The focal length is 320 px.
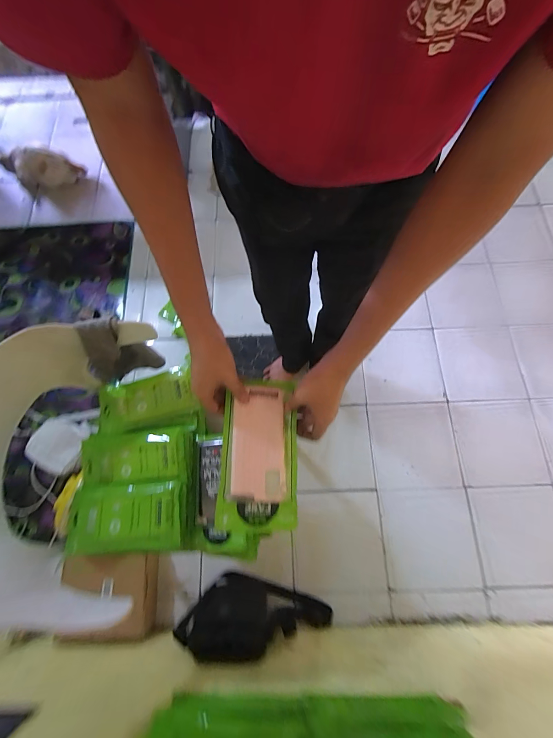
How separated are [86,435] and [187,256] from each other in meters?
1.048

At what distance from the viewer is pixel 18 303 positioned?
138.0cm

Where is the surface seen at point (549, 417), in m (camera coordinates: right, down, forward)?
(1.008, 0.179, 1.192)

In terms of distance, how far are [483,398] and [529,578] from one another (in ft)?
1.922

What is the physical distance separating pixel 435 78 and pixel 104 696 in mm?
1144

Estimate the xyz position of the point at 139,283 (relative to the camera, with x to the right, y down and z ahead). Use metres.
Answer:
(-0.593, -0.368, 1.398)

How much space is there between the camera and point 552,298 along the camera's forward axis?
136.0 centimetres

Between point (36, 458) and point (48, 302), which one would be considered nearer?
point (36, 458)

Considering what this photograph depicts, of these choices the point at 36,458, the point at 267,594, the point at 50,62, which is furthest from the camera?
the point at 36,458

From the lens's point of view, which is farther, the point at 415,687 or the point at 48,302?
the point at 48,302

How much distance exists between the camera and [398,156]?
0.977 ft

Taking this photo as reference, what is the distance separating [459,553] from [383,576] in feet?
0.870

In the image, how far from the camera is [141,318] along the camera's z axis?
135.3cm

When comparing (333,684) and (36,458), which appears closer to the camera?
(333,684)

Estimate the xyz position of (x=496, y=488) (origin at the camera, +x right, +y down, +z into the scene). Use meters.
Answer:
(0.756, 0.408, 1.109)

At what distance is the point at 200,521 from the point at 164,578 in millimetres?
663

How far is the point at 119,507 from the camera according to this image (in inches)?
23.68

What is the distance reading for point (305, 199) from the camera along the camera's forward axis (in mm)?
478

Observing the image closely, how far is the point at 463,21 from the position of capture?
0.612 feet

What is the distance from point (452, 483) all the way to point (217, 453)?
2.936ft

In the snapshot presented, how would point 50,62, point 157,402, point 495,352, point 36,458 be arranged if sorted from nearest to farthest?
point 50,62 → point 157,402 → point 36,458 → point 495,352

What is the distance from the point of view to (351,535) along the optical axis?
3.586ft

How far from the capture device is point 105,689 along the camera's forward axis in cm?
72.1
